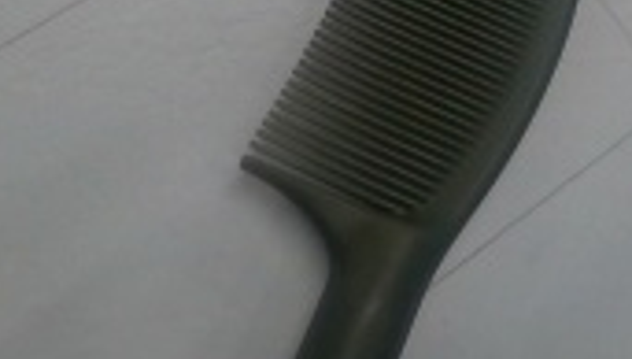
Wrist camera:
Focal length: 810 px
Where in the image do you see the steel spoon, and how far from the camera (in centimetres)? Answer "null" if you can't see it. null
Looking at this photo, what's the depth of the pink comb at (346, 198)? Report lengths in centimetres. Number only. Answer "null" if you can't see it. null
